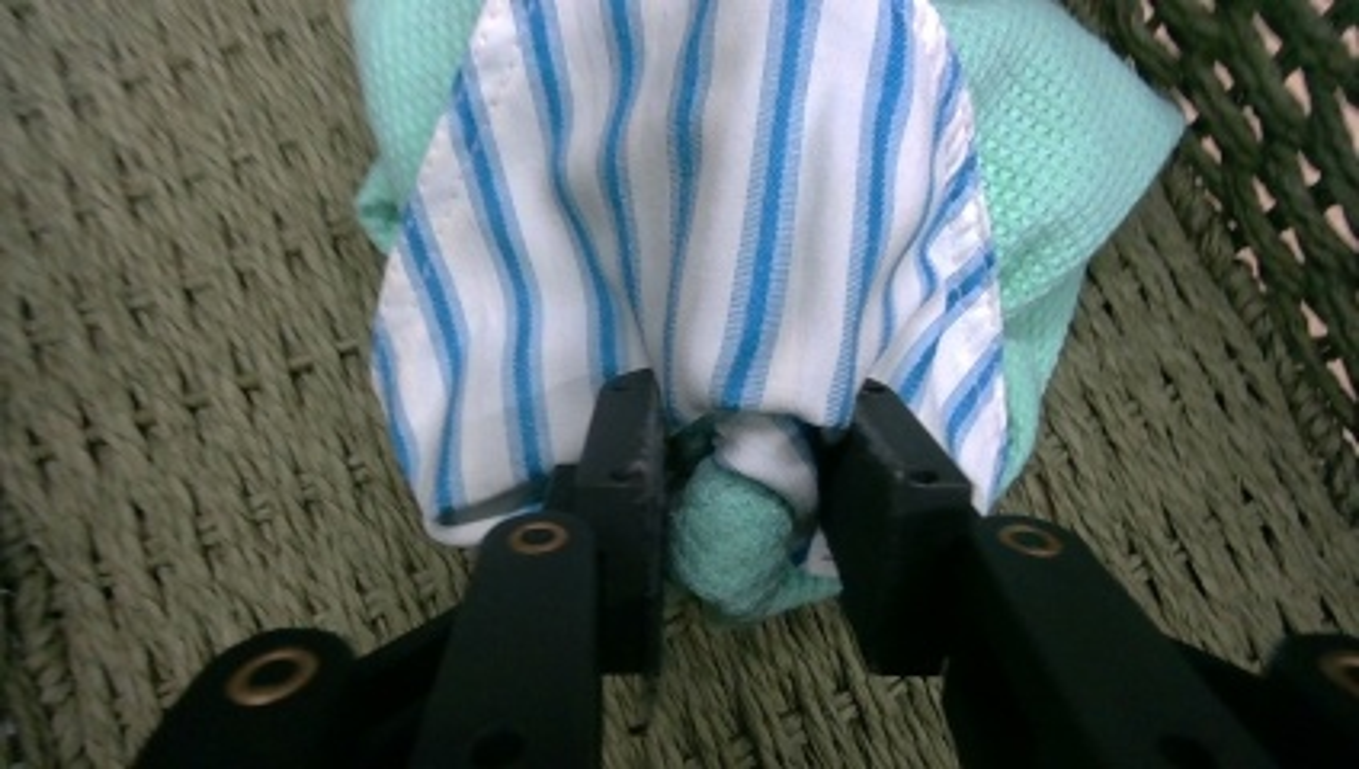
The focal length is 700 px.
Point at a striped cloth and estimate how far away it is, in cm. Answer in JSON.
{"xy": [697, 209], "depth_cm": 8.2}
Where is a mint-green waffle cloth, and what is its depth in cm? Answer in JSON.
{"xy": [1078, 129], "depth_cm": 11.6}
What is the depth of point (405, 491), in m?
0.140
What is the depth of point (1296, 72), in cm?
12.5
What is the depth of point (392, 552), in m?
0.138
